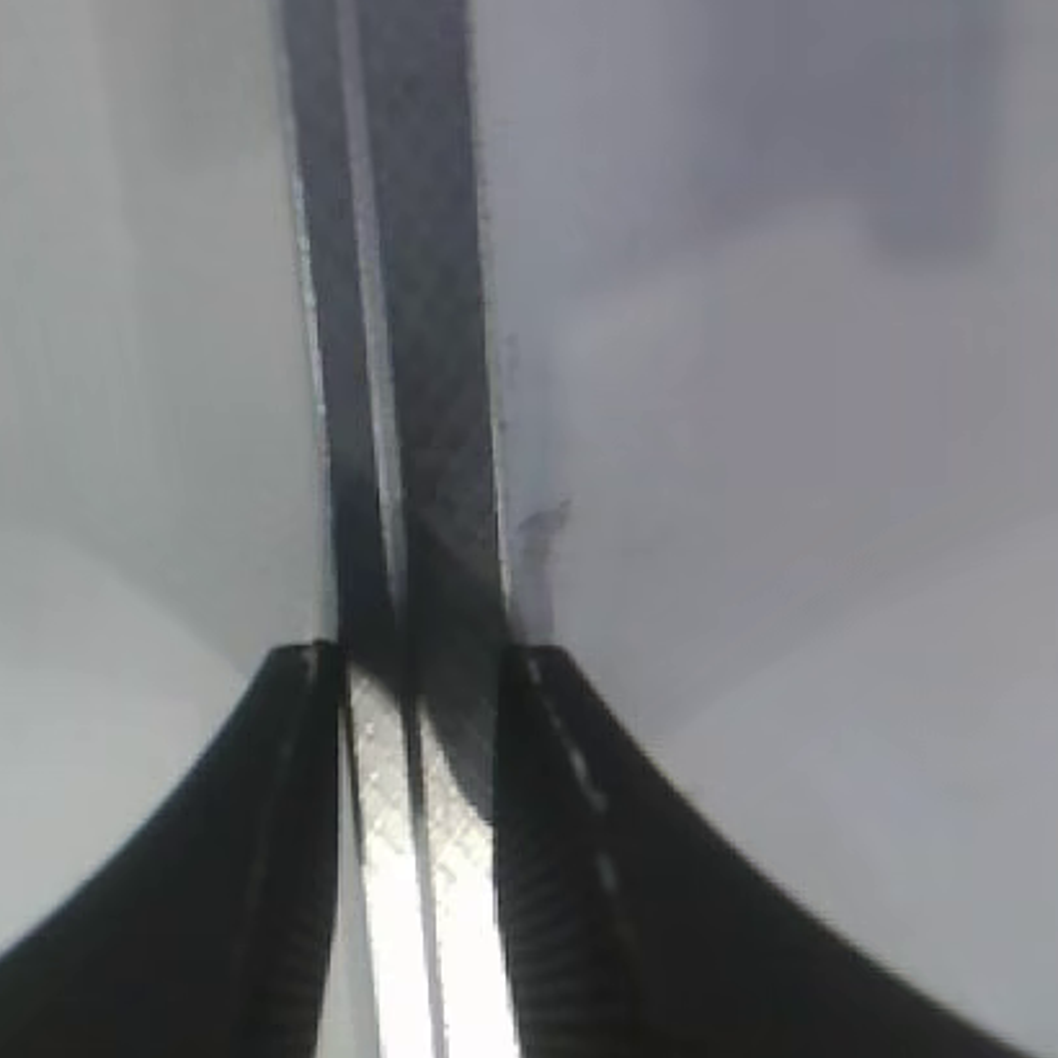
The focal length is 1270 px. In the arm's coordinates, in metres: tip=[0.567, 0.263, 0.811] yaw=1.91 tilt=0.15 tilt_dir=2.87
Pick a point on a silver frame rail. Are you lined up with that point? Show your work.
Silver frame rail: pixel (383, 344)
Spot straight below the gripper: (407, 685)
Error right in the image ≈ -0.002 m
Error up in the image ≈ 0.036 m
Image right, in the arm's axes = (cos(yaw), sin(yaw)) = (cos(1.91), sin(1.91)) = (-0.333, 0.943)
Image up, in the arm's axes = (-sin(yaw), cos(yaw)) = (-0.943, -0.333)
Move = error right × image right + error up × image up = -0.002 × (-0.333, 0.943) + 0.036 × (-0.943, -0.333) = (-0.033, -0.014) m
Target = tip + move = (0.567, 0.263) + (-0.033, -0.014) = (0.534, 0.249) m
Length of the move = √((-0.033)² + (-0.014)²) = 0.036 m
Lined up (within 0.02 m)? 0.036 ≥ 0.02, so no
